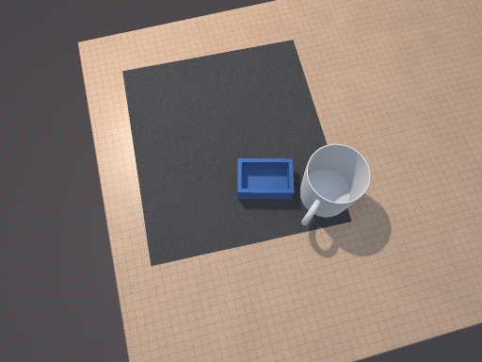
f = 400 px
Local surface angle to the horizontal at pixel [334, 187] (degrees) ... 0°
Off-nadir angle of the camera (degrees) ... 19°
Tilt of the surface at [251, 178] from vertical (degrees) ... 90°
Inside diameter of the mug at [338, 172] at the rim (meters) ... 0.091 m
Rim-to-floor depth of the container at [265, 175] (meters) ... 0.030 m
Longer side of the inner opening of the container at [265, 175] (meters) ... 0.079 m
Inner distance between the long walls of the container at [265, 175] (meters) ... 0.047 m
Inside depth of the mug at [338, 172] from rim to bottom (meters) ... 0.093 m
